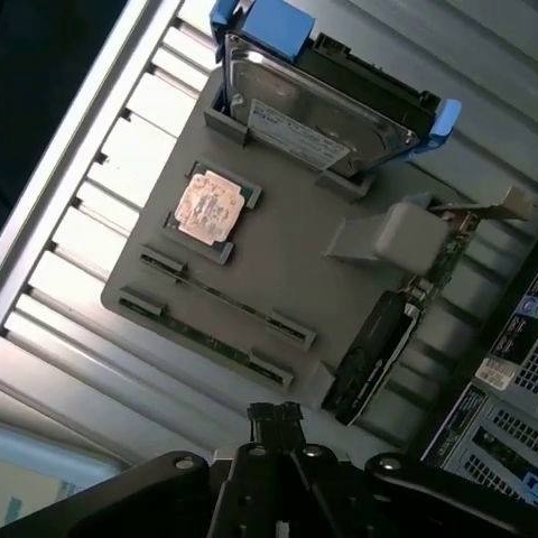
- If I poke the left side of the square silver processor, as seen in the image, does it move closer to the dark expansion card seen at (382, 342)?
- yes
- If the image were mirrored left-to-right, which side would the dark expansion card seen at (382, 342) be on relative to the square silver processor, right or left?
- left
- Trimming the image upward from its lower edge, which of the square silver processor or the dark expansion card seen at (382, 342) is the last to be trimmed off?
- the square silver processor
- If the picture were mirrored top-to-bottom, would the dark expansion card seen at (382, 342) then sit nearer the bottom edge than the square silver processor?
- no
